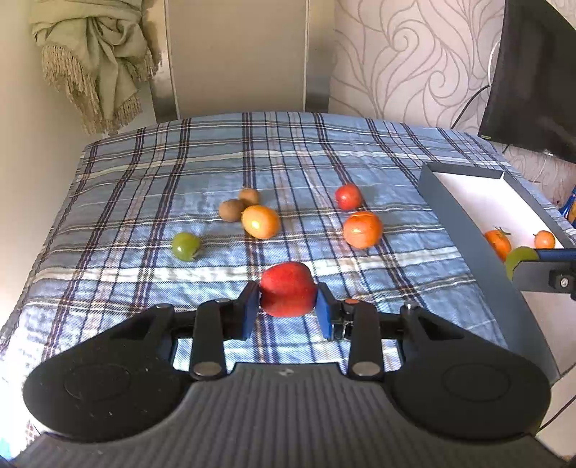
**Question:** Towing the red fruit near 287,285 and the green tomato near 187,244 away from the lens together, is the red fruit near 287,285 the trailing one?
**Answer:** Yes.

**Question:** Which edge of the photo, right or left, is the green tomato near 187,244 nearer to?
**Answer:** Left.

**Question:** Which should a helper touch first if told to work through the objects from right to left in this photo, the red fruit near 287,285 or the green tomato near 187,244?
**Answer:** The red fruit.

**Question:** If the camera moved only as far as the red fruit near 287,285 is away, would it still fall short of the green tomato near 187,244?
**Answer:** Yes.

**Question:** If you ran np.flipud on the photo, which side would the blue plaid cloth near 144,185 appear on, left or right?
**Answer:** Left.

